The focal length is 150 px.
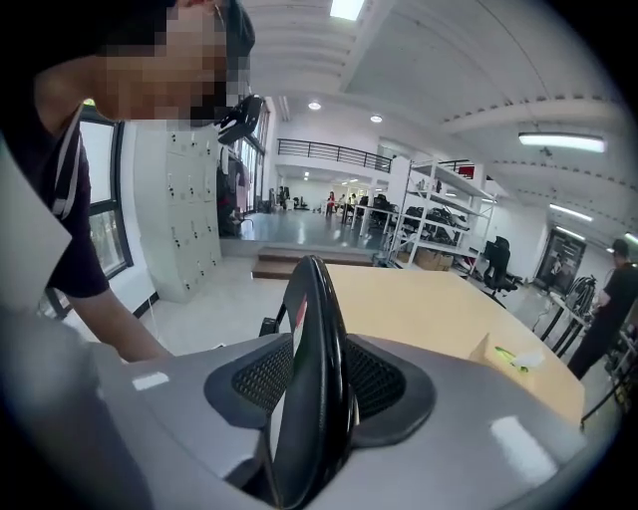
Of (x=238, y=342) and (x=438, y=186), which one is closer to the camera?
(x=238, y=342)

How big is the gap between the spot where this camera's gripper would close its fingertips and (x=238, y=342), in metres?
1.237

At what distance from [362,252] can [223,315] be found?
7.178 ft

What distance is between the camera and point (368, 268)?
0.722 meters

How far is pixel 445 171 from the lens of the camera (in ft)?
5.373

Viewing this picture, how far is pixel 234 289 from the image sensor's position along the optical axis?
1.586 m

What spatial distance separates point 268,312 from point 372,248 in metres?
2.120

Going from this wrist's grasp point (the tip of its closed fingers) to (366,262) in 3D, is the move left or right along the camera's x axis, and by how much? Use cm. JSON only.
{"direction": "right", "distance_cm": 73.6}

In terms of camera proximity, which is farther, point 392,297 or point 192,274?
point 192,274

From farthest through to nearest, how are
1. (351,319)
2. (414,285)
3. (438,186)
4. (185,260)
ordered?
(438,186) → (185,260) → (414,285) → (351,319)

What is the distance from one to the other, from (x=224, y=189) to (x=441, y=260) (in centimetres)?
371.4

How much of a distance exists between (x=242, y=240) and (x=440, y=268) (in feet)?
10.855

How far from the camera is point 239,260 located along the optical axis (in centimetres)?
224.6

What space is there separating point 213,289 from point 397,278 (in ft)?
5.947

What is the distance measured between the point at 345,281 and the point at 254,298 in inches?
49.49

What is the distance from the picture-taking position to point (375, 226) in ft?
15.155

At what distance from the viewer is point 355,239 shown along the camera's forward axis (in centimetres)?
318.7

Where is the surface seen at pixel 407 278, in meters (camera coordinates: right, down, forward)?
(0.427, 0.095, 0.669)

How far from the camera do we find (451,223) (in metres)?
1.939

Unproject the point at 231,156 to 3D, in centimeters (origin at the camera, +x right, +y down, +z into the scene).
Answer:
(-146.8, -171.4, 202.6)

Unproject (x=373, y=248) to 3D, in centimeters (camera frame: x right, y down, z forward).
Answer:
(100.7, -19.6, 271.9)

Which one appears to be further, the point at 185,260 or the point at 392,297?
the point at 185,260

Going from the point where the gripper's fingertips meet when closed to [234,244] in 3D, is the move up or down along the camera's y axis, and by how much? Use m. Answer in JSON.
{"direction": "up", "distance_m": 0.292}

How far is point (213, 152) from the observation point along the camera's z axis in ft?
4.340

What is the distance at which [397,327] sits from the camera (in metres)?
0.376

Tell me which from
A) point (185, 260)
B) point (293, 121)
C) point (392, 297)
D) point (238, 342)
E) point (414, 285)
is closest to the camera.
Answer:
point (392, 297)

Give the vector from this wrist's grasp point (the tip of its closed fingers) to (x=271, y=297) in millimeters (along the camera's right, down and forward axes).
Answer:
(-511, 363, 1456)
